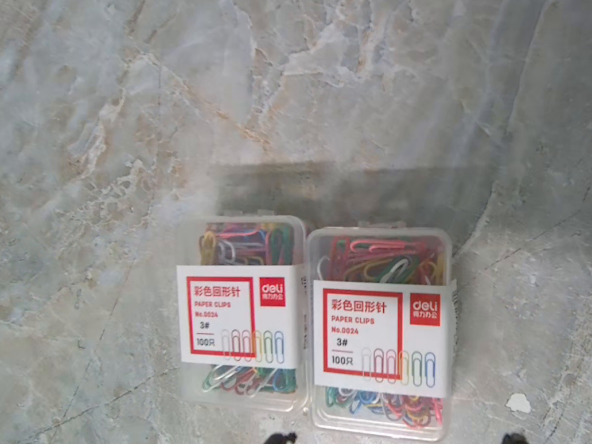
[INFO] 3D dist the point at (523, 59) to the point at (70, 64): 8.1 inches
[INFO] distance camera to the point at (70, 64): 8.5 inches
[INFO] which nearer the point at (113, 196) or the point at (326, 337): The point at (326, 337)
[INFO] far object the point at (346, 152) vs the point at (198, 89): The point at (198, 89)
[INFO] the point at (523, 59) depth value: 5.1 inches
[INFO] the point at (413, 155) distance from viewpoint: 5.8 inches
